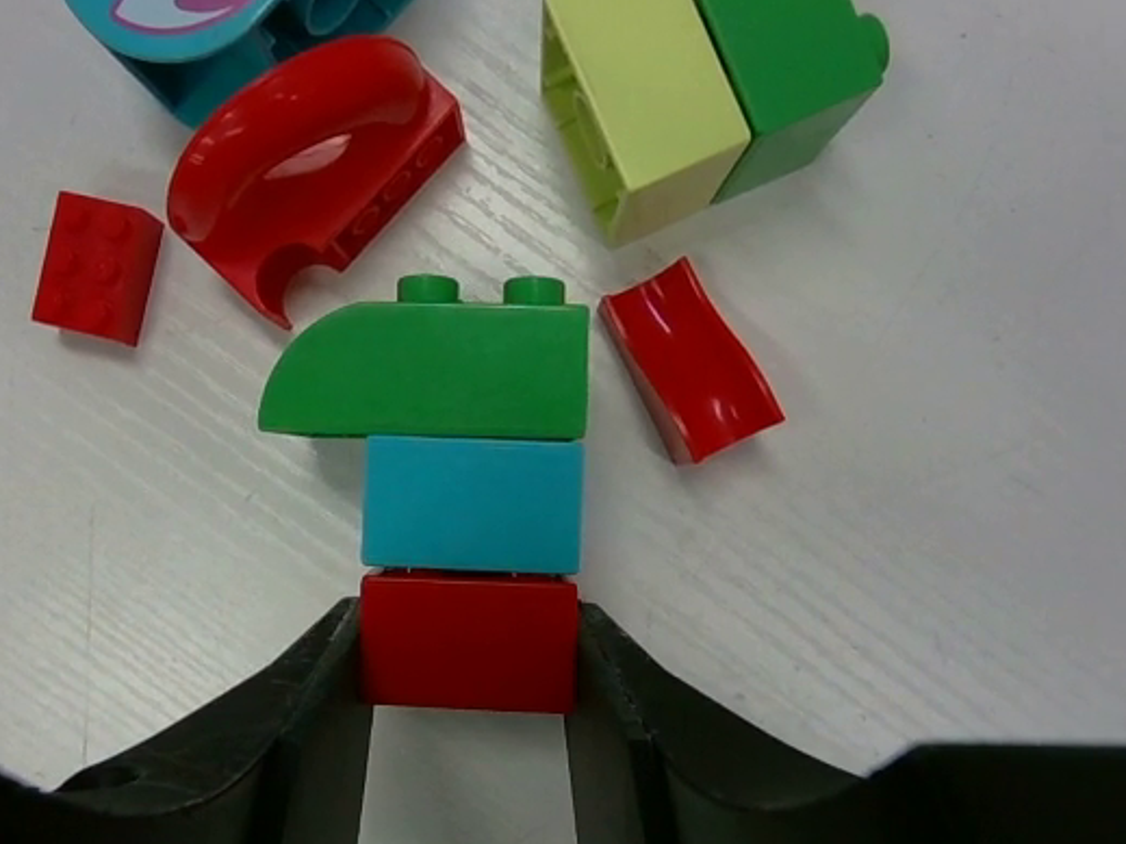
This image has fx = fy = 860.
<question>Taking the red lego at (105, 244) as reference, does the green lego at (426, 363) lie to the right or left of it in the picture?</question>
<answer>right</answer>
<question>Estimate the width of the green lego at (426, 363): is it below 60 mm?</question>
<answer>yep</answer>
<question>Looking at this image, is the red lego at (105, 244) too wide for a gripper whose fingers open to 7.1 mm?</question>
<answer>yep</answer>
